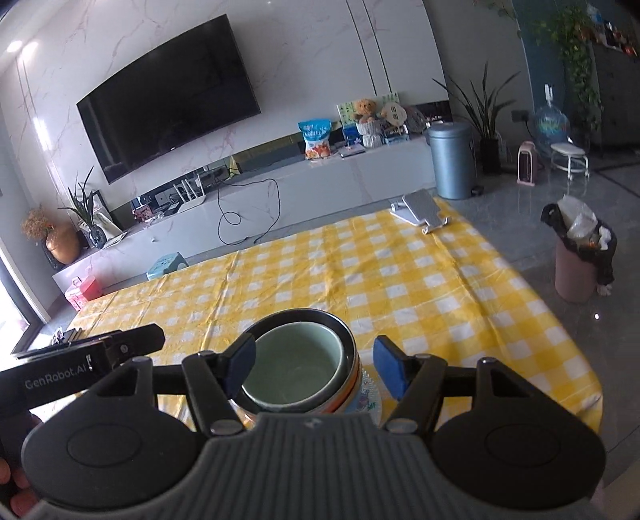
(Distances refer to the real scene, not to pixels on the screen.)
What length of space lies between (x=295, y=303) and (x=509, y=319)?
343 mm

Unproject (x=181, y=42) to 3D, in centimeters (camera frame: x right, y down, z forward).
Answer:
(-79.9, -134.9, 126.8)

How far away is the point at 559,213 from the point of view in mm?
689

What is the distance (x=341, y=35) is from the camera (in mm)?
1389

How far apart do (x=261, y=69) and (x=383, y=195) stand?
1076 mm

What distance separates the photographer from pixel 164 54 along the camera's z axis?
4.247 ft

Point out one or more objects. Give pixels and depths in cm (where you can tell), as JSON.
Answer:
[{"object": "white phone stand", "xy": [420, 208], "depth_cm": 58.0}, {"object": "pale green bowl", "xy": [296, 360], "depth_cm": 28.7}, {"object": "yellow checked tablecloth", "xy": [360, 272], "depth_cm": 52.9}, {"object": "orange band", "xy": [353, 386]}, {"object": "patterned plate", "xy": [371, 394], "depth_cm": 30.7}, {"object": "black bag", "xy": [603, 261]}]

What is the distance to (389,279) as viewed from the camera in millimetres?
489

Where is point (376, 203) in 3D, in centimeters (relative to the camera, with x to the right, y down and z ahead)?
(36.0, -38.3, 170.7)

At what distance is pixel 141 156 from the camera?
1.649 m

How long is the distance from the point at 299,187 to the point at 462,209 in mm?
902

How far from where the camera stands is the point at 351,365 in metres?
0.244

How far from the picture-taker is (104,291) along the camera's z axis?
1927mm

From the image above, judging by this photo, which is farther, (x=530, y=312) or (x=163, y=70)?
(x=163, y=70)

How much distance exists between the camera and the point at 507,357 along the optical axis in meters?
0.296

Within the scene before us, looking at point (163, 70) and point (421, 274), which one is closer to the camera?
point (421, 274)

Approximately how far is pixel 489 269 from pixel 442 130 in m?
1.217

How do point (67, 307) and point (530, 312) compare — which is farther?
point (67, 307)
